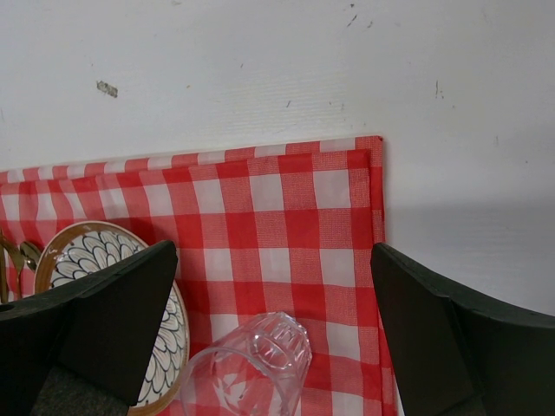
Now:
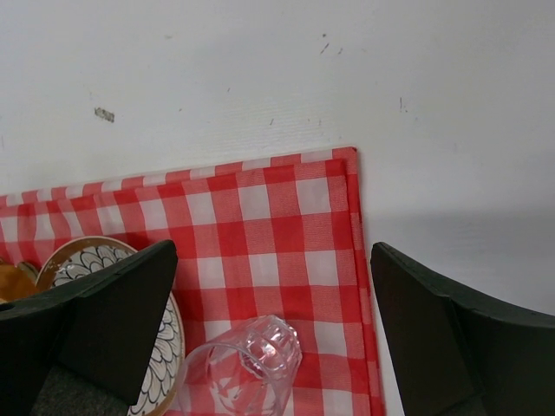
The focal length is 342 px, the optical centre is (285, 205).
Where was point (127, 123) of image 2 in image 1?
[131, 99]
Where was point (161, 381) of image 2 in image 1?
[165, 372]
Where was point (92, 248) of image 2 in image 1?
[94, 232]
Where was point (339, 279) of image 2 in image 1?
[356, 280]
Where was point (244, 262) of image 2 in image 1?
[253, 255]
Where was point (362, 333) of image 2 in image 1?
[377, 338]
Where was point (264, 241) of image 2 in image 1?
[275, 234]
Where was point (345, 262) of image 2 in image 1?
[363, 262]
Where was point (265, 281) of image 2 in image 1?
[276, 276]
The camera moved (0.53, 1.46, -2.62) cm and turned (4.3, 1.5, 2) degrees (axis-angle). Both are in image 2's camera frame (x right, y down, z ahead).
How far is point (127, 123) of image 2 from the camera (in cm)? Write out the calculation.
Same point in image 1: (131, 99)
Lens distortion: small
Without the rotation = (131, 99) rotated by (-4.3, -1.5, -2) degrees = (120, 131)
Disparity in y = 131 − 123 = 8 px, too small to triangulate
Depth by eye ≈ 37.5 cm
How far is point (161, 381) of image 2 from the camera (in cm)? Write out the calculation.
Same point in image 1: (165, 372)
Lens distortion: small
Without the rotation = (165, 372) rotated by (-4.3, -1.5, -2) degrees = (156, 411)
Disparity in y = 411 − 381 = 30 px
Pixels from centre = 411 − 205 = 206 px
Depth = (focal length × move down − pixels from centre × move ahead) / disparity = (342 × 1.46 − 206 × (-2.62)) / 30 = (499.32 − (-539.72)) / 30 = 1039.04 / 30 = 34.6 cm
